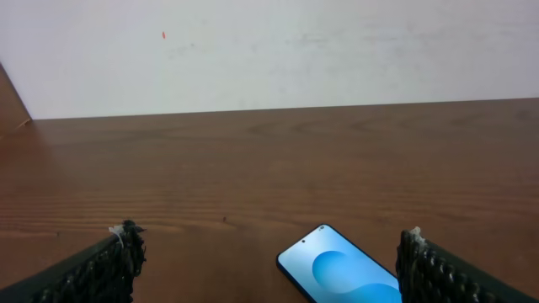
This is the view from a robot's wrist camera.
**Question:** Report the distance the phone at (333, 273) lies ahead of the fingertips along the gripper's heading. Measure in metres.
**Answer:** 0.108

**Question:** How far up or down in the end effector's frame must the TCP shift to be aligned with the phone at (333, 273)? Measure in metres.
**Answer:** 0.141 down

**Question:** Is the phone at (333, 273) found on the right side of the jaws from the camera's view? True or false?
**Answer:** true

